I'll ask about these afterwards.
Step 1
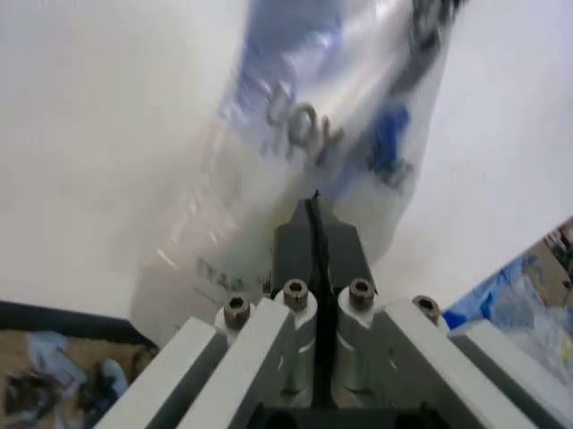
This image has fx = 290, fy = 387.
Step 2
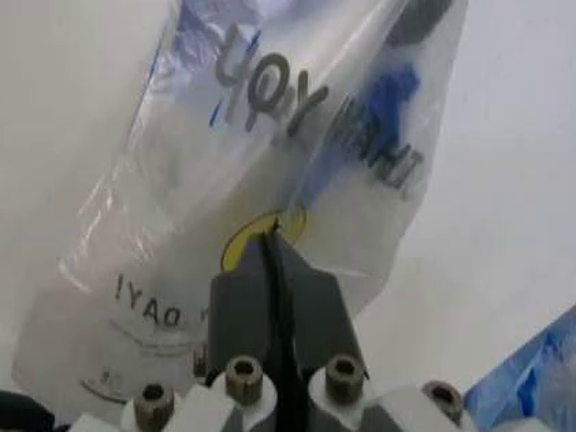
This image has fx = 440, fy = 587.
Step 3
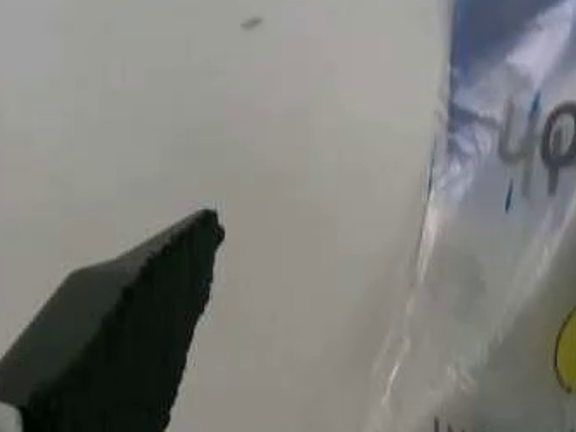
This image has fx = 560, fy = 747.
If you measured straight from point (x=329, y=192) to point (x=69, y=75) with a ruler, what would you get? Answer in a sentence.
The distance separating point (x=329, y=192) and point (x=69, y=75) is roughly 14.9 centimeters.
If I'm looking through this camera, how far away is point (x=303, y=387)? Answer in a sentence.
Relative to the camera, point (x=303, y=387) sits at a depth of 38.0 centimeters.
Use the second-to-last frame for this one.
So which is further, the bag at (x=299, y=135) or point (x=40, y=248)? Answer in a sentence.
Between the bag at (x=299, y=135) and point (x=40, y=248), the more distant from the lens is point (x=40, y=248).
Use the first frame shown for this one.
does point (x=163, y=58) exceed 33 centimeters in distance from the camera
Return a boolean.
false
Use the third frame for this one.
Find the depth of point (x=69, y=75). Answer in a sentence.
The range from the camera to point (x=69, y=75) is 32.9 centimeters.
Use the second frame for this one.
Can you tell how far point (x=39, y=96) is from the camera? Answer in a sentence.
In camera coordinates, point (x=39, y=96) has a depth of 28.4 centimeters.
